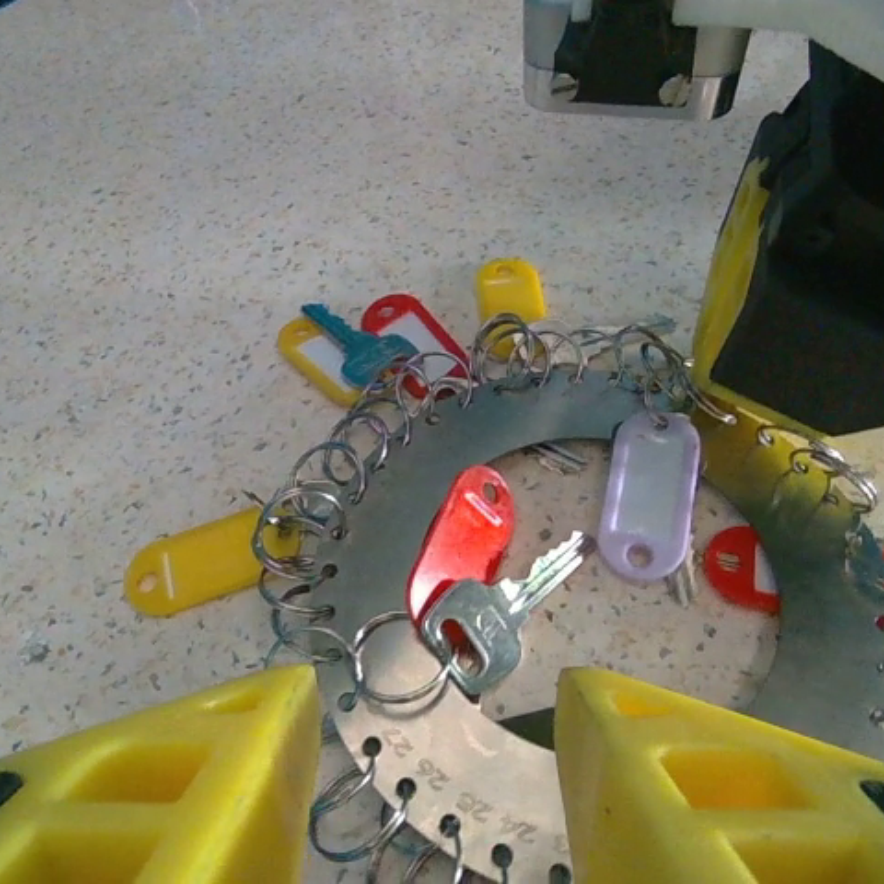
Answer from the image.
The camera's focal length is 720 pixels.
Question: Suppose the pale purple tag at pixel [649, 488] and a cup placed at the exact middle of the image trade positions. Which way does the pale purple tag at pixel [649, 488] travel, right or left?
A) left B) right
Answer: A) left

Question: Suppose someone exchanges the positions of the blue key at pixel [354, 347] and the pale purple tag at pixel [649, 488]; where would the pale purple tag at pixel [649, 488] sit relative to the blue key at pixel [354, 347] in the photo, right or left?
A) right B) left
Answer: B) left

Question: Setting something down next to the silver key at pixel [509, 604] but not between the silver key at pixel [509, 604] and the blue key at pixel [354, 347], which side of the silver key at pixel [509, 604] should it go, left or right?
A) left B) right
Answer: B) right

